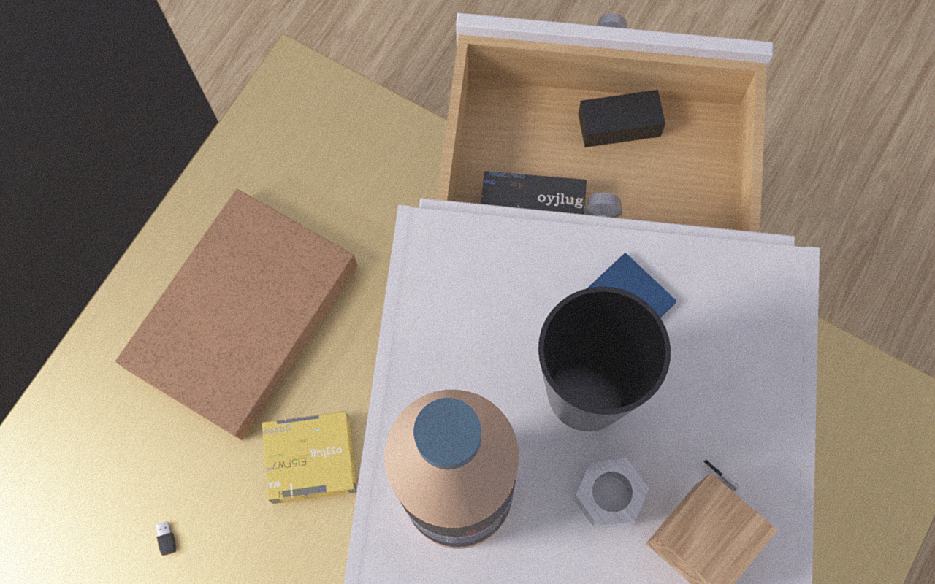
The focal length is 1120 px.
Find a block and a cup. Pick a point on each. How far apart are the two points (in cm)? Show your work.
Block: pixel (621, 118), depth: about 93.2 cm
Cup: pixel (602, 356), depth: about 71.1 cm
Gap in the image plane: about 19.1 cm
Depth gap = 93.2 - 71.1 = 22.1 cm
Total distance = sqrt(gap in the image plane^2 + depth gap^2) = sqrt(19.1^2 + 22.1^2) = 29.2 cm
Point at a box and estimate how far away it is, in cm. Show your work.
Position in the image: (308, 458)
Edges: (265, 463), (352, 451)
Size in the image = sqrt((352 - 265)^2 + (463 - 451)^2) = 88 px
True size: about 8.8 cm
Distance from the camera = focal length * true size / size in the image = 1120 * 8.8 / 88 = 112.0 cm
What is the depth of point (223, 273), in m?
1.177
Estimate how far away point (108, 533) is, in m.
1.131
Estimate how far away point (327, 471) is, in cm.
111.8
